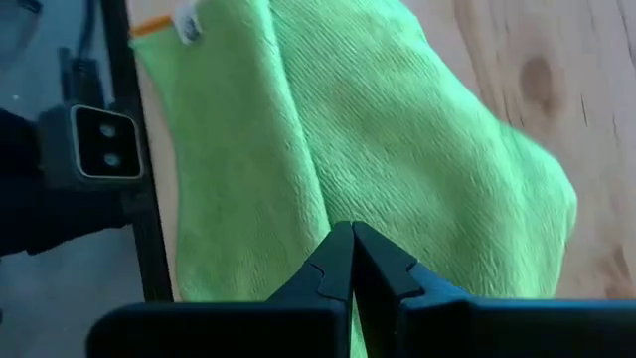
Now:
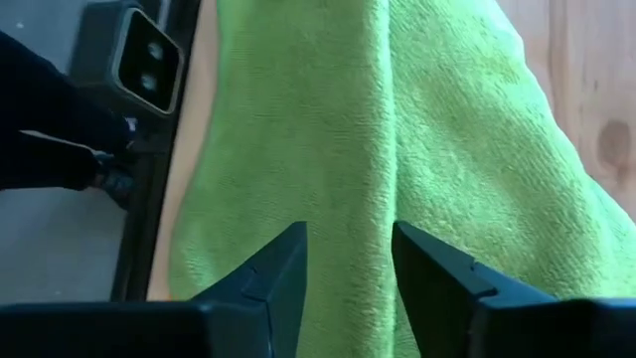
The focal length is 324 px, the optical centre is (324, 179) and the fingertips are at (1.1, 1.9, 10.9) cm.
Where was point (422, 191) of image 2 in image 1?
[347, 195]
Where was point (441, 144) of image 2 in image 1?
[355, 147]
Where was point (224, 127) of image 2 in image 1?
[188, 173]
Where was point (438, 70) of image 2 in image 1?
[336, 81]
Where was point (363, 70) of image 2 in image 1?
[268, 106]
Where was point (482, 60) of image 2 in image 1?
[373, 58]
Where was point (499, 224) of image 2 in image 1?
[420, 204]
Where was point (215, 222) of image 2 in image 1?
[203, 256]
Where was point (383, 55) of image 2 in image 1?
[281, 86]
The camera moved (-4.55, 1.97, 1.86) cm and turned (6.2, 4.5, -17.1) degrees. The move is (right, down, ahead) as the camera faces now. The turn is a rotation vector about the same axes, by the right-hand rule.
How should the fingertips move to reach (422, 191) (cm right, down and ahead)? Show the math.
Same point in image 1: (347, 195)
Lens distortion: small
Without the rotation = (347, 195) rotated by (-6.2, -4.5, 17.1) degrees = (311, 232)
Disparity in x = 311 − 422 = -111 px
Pixels from centre = 311 − 324 = -13 px
Depth = (focal length × move right − pixels from centre × move ahead) / disparity = (324 × (-4.55) − (-13) × 1.86) / (-111) = (-1474.2 − (-24.18)) / (-111) = -1450.02 / (-111) = 13.1 cm
Right of the camera = (x − centre x) × depth / focal length = (422 − 324) × 13.1 / 324 = 4.0 cm
Down from the camera = (y − centre y) × depth / focal length = (191 − 179) × 13.1 / 324 = 0.5 cm
Offset = (right, down, depth) − fingertips = (4.0, 0.5, 13.1) − (1.1, 1.9, 10.9) = (2.9, -1.4, 2.2) cm
Between the fingers? no
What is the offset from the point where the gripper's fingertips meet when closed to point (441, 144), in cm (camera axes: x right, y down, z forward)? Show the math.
Same point in image 1: (355, 147)
Lens distortion: small
Without the rotation = (355, 147) rotated by (-6.2, -4.5, 17.1) degrees = (333, 188)
Disparity in x = 333 − 441 = -108 px
Pixels from centre = 333 − 324 = 9 px
Depth = (focal length × move right − pixels from centre × move ahead) / disparity = (324 × (-4.55) − 9 × 1.86) / (-108) = (-1474.2 − 16.74) / (-108) = -1490.94 / (-108) = 13.8 cm
Right of the camera = (x − centre x) × depth / focal length = (441 − 324) × 13.8 / 324 = 5.0 cm
Down from the camera = (y − centre y) × depth / focal length = (144 − 179) × 13.8 / 324 = -1.5 cm
Offset = (right, down, depth) − fingertips = (5.0, -1.5, 13.8) − (1.1, 1.9, 10.9) = (3.9, -3.4, 2.9) cm
Between the fingers? no
